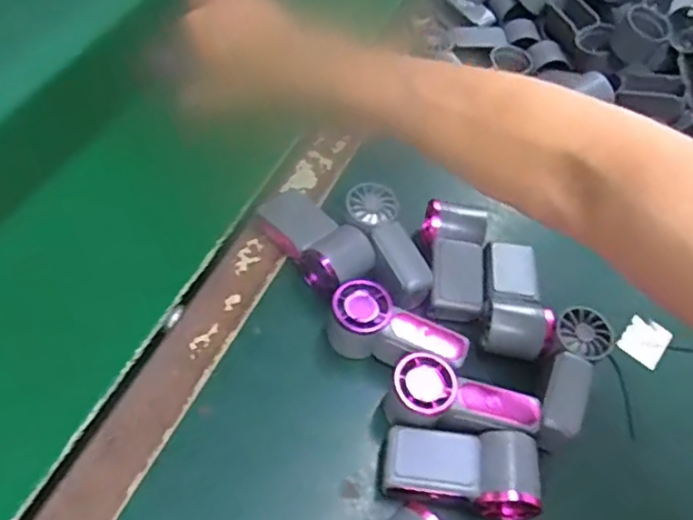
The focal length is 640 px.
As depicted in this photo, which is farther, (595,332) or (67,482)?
(595,332)

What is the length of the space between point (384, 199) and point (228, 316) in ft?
0.468

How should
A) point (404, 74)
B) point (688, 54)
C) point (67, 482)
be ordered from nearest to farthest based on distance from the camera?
point (67, 482), point (404, 74), point (688, 54)

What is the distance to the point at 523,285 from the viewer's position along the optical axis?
490mm

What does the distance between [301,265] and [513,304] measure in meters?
0.155

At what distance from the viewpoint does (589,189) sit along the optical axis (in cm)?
33.8

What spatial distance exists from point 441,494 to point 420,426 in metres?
0.043

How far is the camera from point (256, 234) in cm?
49.9

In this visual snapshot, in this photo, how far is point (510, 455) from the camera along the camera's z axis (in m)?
0.386

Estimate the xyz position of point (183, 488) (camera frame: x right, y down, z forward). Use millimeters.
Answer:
(-98, 137, 384)

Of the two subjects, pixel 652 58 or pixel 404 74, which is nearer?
pixel 404 74

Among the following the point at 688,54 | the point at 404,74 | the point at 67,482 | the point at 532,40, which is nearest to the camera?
the point at 67,482

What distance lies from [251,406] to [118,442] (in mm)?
84

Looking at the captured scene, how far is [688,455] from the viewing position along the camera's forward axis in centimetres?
43.2

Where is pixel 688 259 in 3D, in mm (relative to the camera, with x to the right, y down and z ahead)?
(145, 0, 271)

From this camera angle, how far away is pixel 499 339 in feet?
1.437

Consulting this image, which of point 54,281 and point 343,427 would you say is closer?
point 343,427

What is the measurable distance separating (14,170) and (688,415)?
1.971 ft

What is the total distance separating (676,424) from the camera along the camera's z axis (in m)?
0.443

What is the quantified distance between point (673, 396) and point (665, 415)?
16 millimetres

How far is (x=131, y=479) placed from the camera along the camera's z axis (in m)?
0.382

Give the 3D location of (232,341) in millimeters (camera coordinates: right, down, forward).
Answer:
(-79, 56, 443)

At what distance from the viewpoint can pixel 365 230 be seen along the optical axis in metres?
0.463
